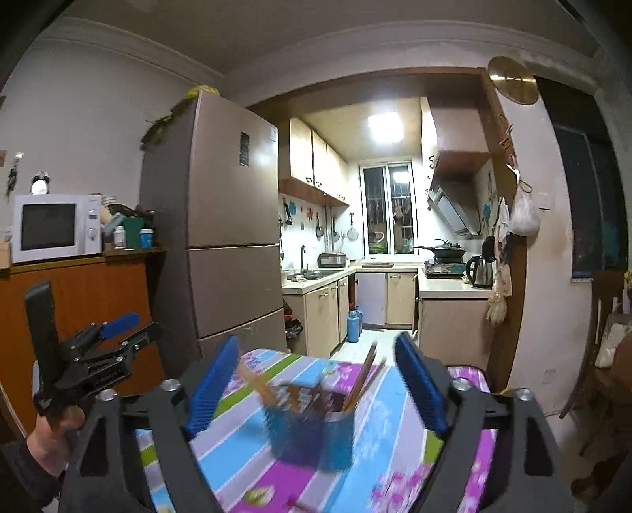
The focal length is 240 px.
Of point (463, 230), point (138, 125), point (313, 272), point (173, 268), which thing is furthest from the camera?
point (313, 272)

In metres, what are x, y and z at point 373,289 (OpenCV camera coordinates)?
(0.722, 0.250, 2.932)

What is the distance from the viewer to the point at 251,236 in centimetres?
109.3

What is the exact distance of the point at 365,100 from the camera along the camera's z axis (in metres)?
1.32

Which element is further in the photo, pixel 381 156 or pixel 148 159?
pixel 381 156

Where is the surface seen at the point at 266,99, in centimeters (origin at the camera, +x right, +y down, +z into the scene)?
(-33.1, -117.8, 136.6)

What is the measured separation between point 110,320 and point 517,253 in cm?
186.7

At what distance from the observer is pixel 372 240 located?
3475 millimetres

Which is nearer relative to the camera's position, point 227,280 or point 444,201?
point 227,280

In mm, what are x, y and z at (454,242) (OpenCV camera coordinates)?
(1846, -347, 2831)

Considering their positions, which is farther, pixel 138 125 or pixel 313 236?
pixel 313 236

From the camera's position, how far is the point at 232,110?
91.1cm

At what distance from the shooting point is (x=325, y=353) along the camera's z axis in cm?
210.4

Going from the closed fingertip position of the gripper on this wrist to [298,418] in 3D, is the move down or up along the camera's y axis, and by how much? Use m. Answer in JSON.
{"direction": "down", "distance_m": 0.172}

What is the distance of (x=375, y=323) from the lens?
298.8 cm

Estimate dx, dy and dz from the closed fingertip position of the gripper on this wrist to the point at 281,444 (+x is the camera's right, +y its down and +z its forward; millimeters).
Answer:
(-54, 246, 186)

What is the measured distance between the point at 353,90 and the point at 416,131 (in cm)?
141.6

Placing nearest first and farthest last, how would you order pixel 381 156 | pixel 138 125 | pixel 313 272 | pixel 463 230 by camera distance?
pixel 138 125, pixel 463 230, pixel 313 272, pixel 381 156

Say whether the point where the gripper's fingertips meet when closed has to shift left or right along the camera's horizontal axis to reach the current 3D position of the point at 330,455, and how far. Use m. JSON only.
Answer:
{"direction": "right", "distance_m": 0.023}

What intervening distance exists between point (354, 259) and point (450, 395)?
3.43m

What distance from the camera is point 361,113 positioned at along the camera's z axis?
6.342 feet

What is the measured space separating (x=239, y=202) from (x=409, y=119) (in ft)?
6.54

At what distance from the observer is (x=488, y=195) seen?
1379 millimetres

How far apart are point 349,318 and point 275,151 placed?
1978 mm

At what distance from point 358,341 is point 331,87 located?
2.44m

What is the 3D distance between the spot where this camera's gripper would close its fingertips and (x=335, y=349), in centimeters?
247.7

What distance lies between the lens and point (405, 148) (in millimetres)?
2751
